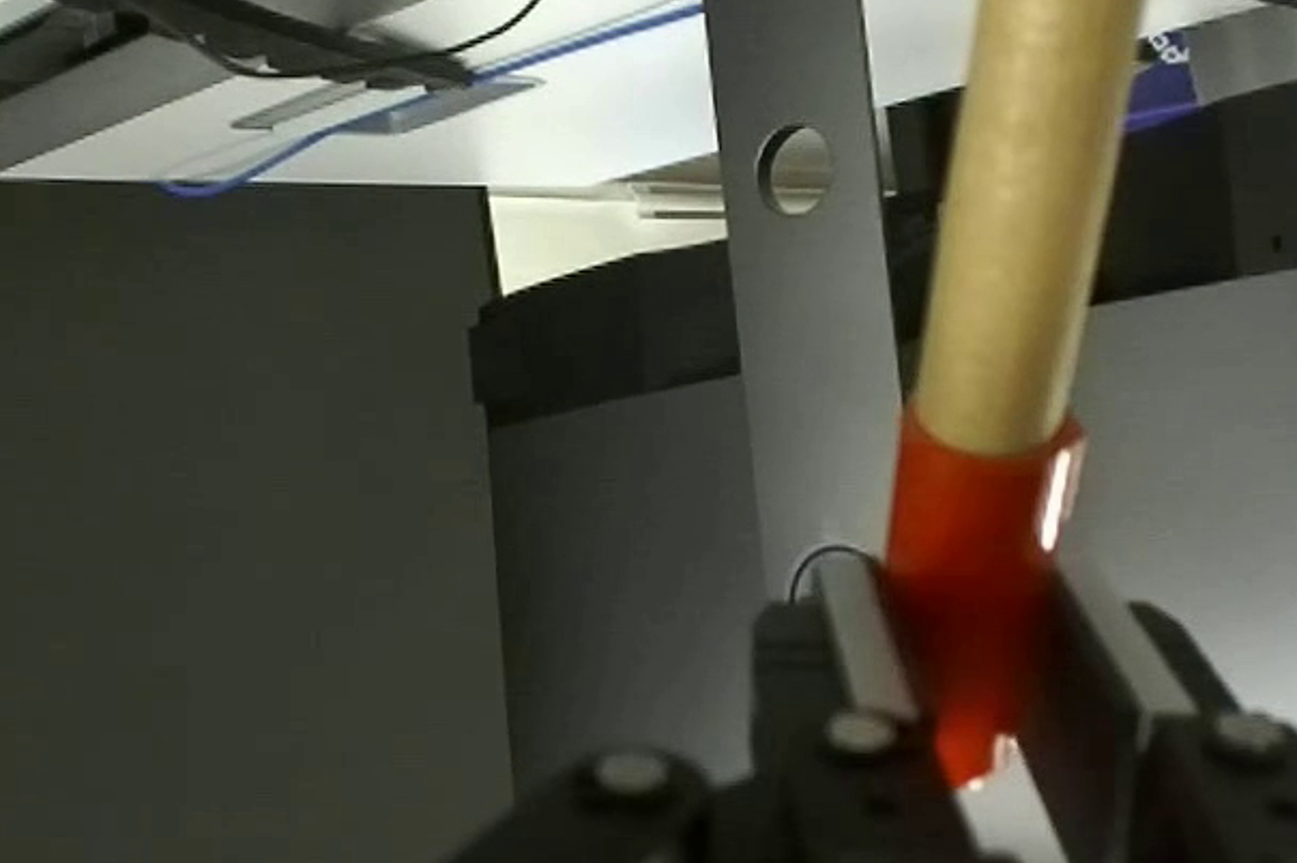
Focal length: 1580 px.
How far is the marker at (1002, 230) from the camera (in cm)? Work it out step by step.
True size ≈ 1.4 cm
Edges: (946, 221), (1099, 248)
Size in pixels = √((1099 - 946)² + (248 - 221)²) = 155 px
Depth = focal length · true size / size in pixels = 1580 · 1.4 / 155 = 14.3 cm
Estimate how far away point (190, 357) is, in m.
1.300
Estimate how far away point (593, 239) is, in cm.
185.7
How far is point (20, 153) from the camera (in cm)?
101.5
